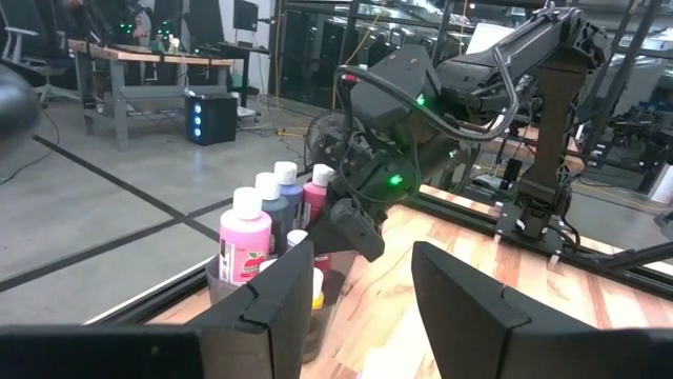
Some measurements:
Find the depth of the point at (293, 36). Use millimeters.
The point at (293, 36) sits about 4796 millimeters away.
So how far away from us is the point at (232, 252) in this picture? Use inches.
It's 12.8 inches away.
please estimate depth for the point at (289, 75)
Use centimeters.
It's roughly 497.9 centimeters from the lens.
